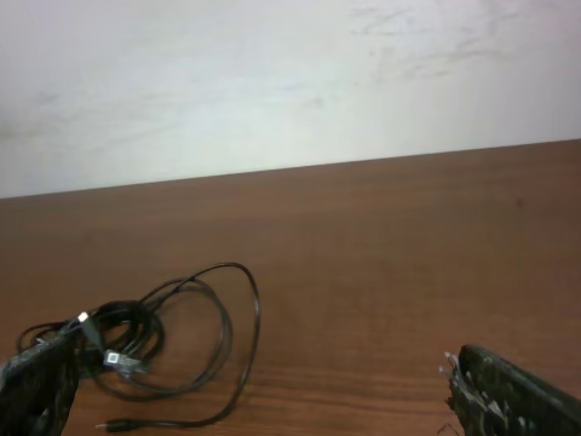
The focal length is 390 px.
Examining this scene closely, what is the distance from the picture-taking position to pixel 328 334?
32.4 centimetres

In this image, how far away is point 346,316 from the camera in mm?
338

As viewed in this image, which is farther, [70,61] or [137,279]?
[70,61]

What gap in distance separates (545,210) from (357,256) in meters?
0.205

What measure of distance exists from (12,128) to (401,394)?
0.756 m

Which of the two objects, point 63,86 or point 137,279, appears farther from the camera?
point 63,86

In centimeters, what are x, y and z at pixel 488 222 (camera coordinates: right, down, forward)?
(20.8, 0.5, 42.3)

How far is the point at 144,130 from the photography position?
2.115ft

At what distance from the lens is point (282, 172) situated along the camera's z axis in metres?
0.629

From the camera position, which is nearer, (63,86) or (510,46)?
(510,46)

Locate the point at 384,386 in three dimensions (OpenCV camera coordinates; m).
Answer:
(0.065, 0.117, 0.275)

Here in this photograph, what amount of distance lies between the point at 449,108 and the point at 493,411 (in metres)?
0.553

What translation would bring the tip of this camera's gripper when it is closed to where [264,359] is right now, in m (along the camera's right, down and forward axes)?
(-0.015, 0.078, 0.217)

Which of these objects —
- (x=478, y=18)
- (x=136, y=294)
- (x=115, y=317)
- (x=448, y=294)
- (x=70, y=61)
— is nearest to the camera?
(x=448, y=294)

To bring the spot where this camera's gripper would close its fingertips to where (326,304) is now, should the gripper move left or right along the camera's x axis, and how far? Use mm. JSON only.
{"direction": "right", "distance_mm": 37}

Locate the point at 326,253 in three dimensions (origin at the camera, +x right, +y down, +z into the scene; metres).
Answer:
(0.037, 0.038, 0.419)

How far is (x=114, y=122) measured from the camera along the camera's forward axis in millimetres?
643

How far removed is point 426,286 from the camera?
354 mm

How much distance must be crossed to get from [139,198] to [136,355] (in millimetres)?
358

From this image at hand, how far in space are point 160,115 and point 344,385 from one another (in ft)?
1.684

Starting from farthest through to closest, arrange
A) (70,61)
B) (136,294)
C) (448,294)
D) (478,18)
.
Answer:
(70,61), (478,18), (136,294), (448,294)

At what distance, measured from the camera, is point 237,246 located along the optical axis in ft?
1.514

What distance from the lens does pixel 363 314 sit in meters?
0.337

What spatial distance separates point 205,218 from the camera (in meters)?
0.535

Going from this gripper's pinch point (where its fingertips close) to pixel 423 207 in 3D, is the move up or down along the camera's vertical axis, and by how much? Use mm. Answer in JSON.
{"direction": "up", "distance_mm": 47}

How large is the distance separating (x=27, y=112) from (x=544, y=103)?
808 millimetres

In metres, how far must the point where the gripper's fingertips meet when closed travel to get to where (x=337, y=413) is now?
0.197
